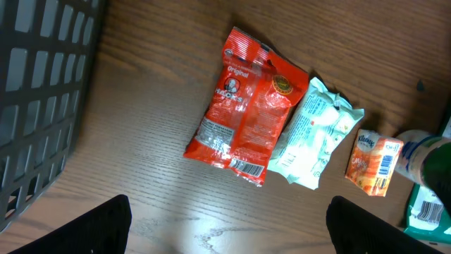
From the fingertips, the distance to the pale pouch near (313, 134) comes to 0.221 m.
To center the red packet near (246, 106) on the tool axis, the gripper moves 0.023 m to the right and 0.023 m down.
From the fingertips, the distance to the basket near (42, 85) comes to 0.166 m.
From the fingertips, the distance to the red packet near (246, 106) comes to 0.181 m.
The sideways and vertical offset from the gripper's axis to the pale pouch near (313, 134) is 0.109 m to the right and 0.062 m down.
